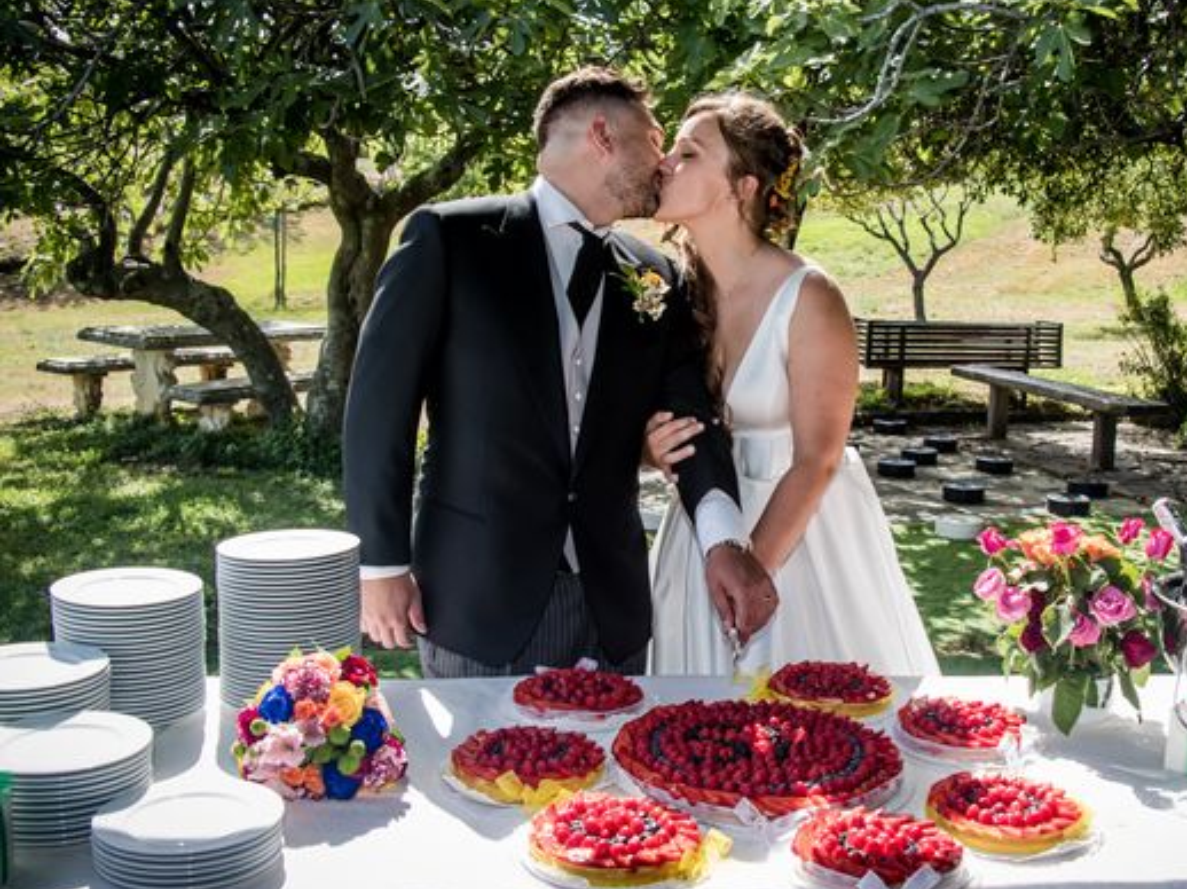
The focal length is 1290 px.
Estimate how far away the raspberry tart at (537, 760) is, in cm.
215.8
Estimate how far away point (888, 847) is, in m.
1.853
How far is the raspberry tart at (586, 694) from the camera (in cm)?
249.4
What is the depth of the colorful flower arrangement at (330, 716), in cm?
211.5
